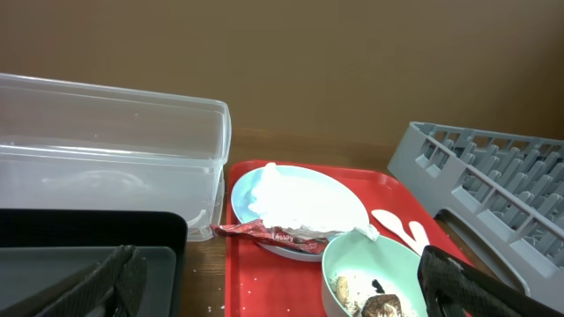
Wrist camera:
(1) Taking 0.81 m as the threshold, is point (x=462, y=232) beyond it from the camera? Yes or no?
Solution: no
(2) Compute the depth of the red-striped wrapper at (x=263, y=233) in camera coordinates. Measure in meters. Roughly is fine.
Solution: 0.29 m
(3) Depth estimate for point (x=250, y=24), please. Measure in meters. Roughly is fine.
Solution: 0.53 m
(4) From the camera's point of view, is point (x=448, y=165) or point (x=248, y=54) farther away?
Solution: point (x=248, y=54)
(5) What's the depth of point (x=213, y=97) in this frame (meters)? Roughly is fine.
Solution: 0.58 m
